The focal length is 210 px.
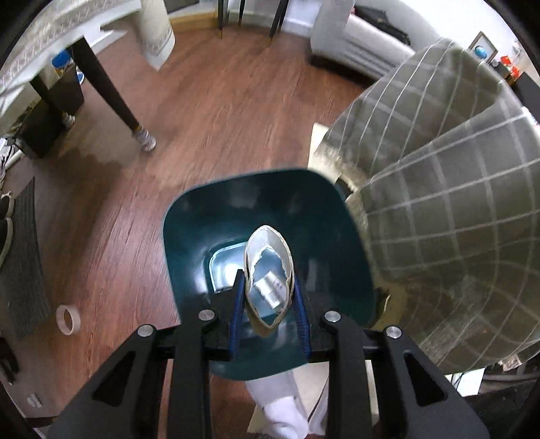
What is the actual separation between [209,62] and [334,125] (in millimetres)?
819

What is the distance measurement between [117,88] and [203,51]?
48.5 cm

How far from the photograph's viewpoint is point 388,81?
19.2cm

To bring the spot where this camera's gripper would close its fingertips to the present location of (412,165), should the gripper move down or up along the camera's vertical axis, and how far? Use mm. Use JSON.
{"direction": "up", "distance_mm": 86}

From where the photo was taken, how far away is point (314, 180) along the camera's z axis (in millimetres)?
268

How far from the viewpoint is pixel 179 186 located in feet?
1.704

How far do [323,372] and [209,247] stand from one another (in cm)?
43.6

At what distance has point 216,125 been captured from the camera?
60.6 centimetres

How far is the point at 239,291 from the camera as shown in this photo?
0.328ft

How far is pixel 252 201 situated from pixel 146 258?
0.331 metres

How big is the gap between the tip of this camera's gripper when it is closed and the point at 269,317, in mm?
345

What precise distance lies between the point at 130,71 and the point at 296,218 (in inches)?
43.47

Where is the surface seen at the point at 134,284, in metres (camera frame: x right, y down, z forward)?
(-0.330, 0.151, 0.417)

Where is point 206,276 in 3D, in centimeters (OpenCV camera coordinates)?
(-13.9, 11.9, 44.3)

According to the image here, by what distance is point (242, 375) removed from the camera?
17.0 centimetres

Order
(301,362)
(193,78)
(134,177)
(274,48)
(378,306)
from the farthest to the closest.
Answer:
(274,48)
(193,78)
(134,177)
(378,306)
(301,362)

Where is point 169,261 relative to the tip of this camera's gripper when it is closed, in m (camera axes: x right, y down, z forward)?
(-0.105, 0.005, 0.070)

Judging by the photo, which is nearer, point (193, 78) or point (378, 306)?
point (378, 306)

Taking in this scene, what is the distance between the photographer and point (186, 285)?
0.238 m

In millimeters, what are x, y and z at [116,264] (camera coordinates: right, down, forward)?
(-390, 105, 420)

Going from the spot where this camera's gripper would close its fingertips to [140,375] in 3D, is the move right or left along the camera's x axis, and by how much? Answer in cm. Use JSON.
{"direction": "left", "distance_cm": 3.9}

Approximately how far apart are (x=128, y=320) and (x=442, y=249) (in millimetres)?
599

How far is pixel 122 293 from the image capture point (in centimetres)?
40.1

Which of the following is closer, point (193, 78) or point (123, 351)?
point (123, 351)

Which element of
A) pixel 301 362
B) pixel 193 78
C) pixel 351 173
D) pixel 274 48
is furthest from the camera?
pixel 274 48

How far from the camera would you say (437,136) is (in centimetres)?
15.1

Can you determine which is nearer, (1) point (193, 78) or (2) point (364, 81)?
(1) point (193, 78)
